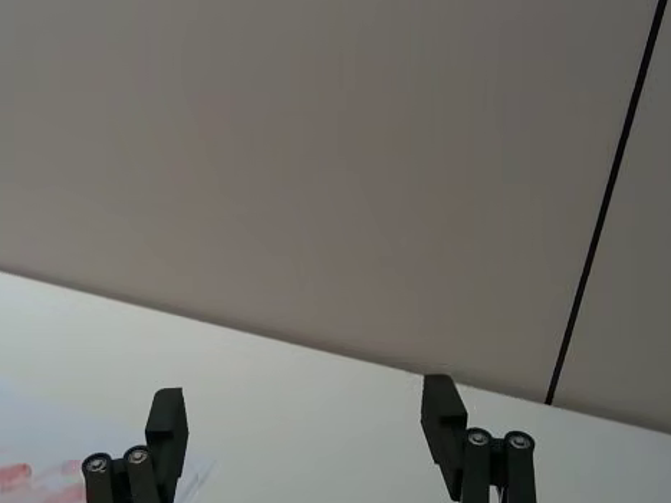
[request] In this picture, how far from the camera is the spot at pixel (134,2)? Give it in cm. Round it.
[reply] From where the picture was taken, the spot at pixel (134,2) is about 43 centimeters away.
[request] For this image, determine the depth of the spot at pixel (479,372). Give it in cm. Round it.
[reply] Relative to the camera, the spot at pixel (479,372) sits at a depth of 47 centimeters.
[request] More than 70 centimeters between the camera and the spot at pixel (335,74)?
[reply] nope
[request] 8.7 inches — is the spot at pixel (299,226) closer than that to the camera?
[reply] nope
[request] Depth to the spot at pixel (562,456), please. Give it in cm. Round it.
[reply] The distance between the lens and the spot at pixel (562,456) is 39 centimeters.
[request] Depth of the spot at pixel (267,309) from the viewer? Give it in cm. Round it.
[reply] From the viewpoint of this photo, the spot at pixel (267,309) is 49 centimeters away.
